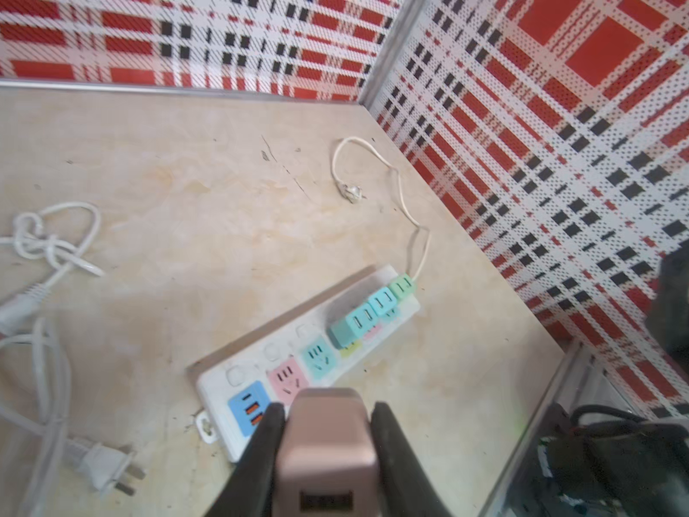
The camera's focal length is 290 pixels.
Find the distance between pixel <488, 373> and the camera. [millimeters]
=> Roughly 473 millimeters.
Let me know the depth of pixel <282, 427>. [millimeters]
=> Estimated at 84 millimeters.
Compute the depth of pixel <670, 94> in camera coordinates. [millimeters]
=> The depth is 480 millimeters.
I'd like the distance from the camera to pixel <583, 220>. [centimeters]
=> That's 59.4 centimeters.
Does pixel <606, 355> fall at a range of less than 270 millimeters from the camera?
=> no
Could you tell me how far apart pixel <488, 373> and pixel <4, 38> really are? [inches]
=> Estimated: 32.3 inches.
